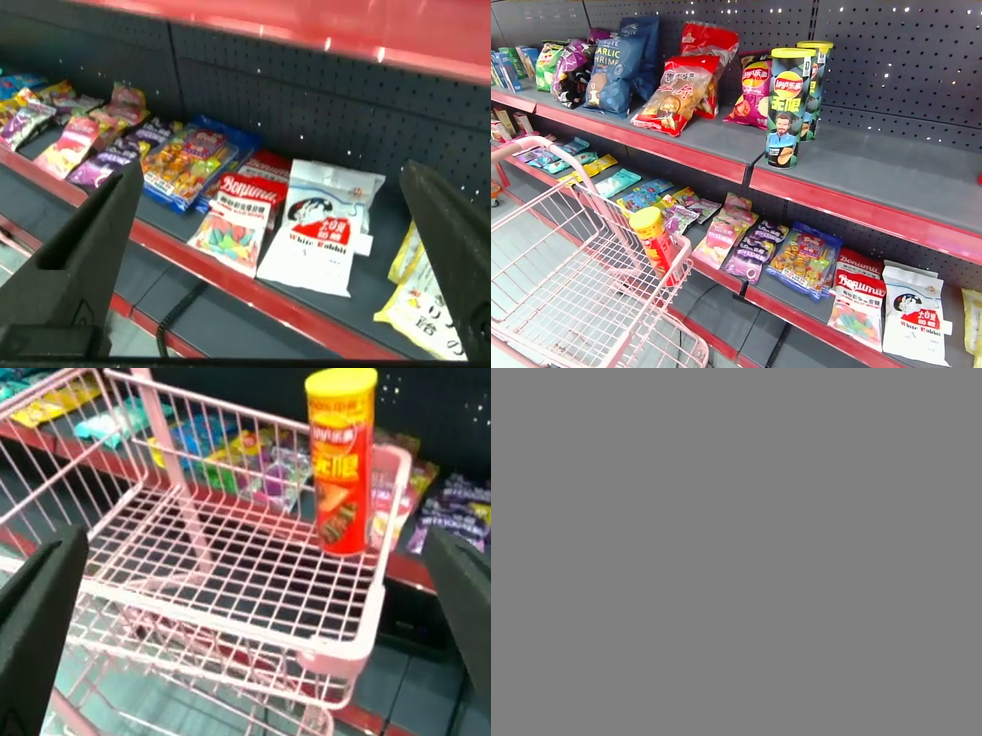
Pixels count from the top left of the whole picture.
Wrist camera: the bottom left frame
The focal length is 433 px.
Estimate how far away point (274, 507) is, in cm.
75.1
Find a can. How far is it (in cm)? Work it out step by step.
Pixel: (344, 459)
Opposite edges: (311, 459), (369, 459)
Span in the image = 369 - 311 = 58 px
Physical span ≈ 6.1 cm
Depth = focal length · physical span / span in the image = 433 · 6.1 / 58 = 45.5 cm
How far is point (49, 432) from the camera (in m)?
0.991
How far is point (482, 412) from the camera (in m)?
0.754
